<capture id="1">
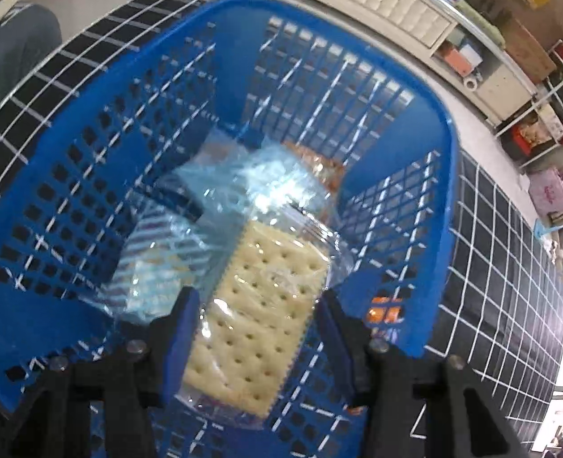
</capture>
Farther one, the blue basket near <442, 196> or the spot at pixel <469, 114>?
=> The spot at pixel <469, 114>
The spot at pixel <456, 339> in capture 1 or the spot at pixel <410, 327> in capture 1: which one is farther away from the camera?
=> The spot at pixel <456, 339> in capture 1
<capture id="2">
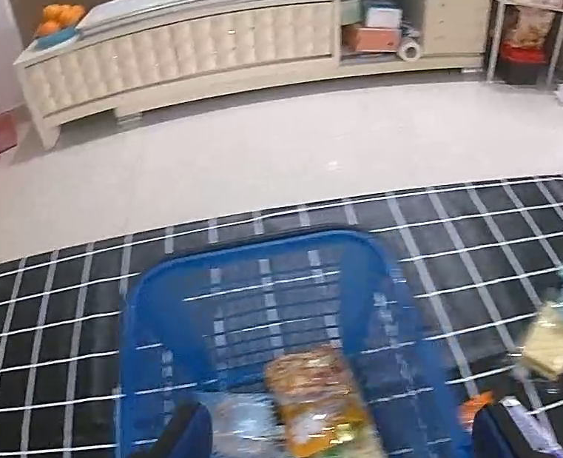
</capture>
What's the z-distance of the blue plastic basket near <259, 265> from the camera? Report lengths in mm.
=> About 305 millimetres
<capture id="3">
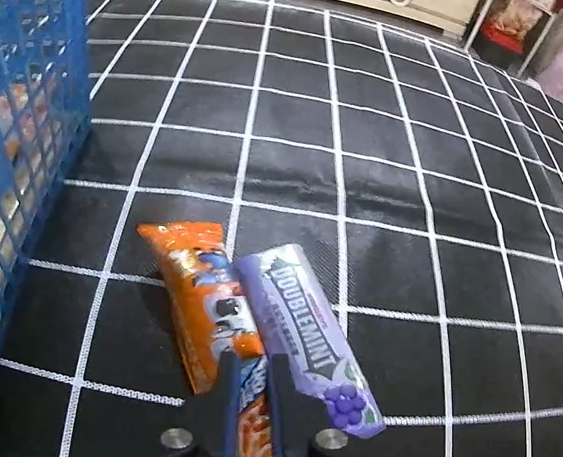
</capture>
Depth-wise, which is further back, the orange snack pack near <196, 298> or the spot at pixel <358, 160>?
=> The spot at pixel <358, 160>
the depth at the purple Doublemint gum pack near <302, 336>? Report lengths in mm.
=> About 133 millimetres
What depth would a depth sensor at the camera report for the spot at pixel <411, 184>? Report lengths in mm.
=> About 211 millimetres
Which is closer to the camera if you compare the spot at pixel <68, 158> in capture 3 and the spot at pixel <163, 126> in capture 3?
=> The spot at pixel <68, 158> in capture 3
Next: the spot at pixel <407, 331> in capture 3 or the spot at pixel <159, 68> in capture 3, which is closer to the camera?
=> The spot at pixel <407, 331> in capture 3
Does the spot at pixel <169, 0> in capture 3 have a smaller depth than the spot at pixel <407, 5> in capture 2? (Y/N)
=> Y
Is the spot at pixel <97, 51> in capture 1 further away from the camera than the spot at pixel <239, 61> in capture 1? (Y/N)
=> Y
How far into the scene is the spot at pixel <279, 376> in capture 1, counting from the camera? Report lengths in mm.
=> About 110 millimetres
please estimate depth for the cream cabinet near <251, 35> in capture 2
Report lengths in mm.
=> About 1432 millimetres
